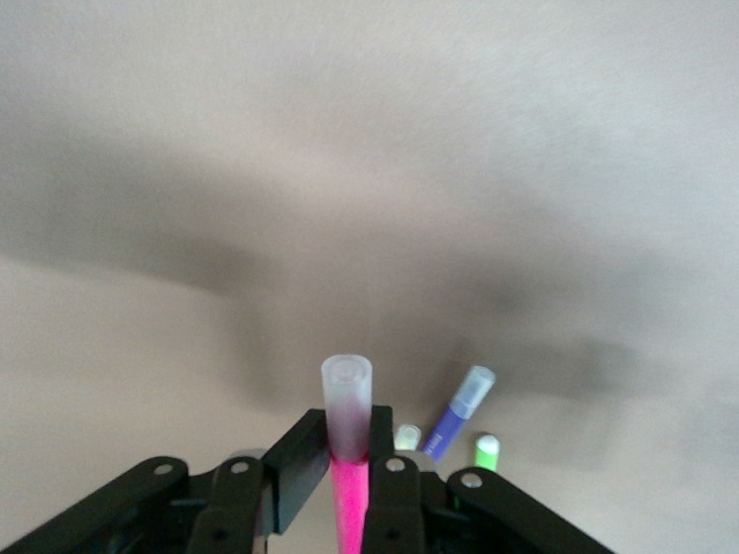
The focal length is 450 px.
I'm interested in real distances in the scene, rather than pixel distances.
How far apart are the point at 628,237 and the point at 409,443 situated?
194mm

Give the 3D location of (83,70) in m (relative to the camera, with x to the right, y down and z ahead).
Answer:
(-0.116, -0.085, 0.178)

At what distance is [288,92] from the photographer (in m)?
0.193

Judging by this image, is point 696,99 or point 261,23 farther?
point 696,99

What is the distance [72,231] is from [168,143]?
0.066 meters

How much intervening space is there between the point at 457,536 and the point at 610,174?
0.202 meters

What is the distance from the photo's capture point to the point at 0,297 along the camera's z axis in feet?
0.731

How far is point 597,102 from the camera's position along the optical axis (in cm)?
21.2

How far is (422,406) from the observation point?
0.305 metres

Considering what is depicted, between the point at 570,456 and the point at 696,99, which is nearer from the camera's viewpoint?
the point at 696,99

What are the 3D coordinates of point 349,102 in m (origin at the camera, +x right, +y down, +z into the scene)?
(-0.010, -0.080, 0.198)

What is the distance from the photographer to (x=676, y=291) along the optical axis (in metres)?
0.282

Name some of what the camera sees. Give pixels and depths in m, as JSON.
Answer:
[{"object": "marker", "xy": [348, 491], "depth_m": 0.154}]

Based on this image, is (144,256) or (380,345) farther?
(380,345)

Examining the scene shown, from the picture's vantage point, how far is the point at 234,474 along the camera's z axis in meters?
0.112

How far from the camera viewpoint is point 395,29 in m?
0.185

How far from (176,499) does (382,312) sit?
0.167 metres

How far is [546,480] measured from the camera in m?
0.372
